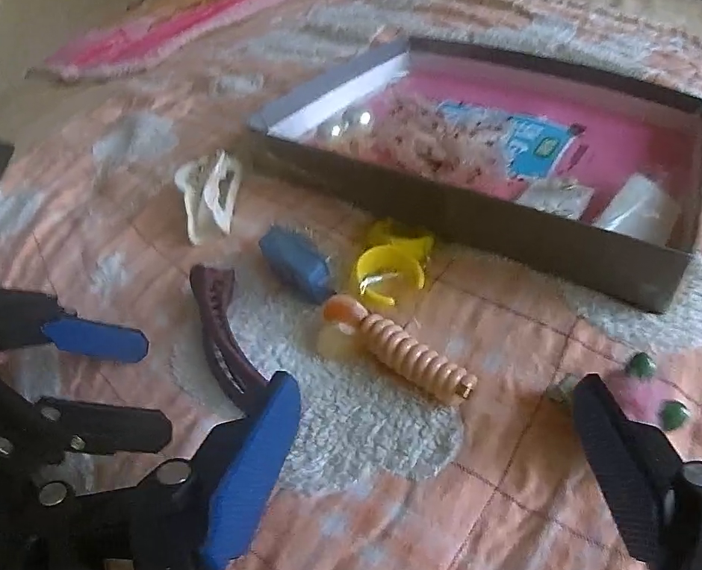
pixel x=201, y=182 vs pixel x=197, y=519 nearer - pixel x=197, y=519
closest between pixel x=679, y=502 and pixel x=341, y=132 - pixel x=679, y=502
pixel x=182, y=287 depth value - 10.6 in
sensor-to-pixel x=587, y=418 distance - 3.9 in
